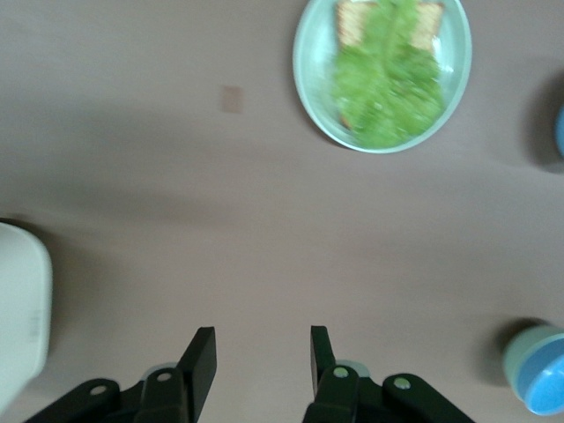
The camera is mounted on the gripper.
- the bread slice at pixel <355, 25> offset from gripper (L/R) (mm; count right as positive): 85
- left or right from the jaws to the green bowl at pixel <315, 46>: right
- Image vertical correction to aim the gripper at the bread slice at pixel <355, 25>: up
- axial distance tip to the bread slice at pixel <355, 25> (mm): 219
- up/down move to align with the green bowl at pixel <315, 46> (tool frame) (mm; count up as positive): 229
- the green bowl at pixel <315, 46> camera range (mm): 374
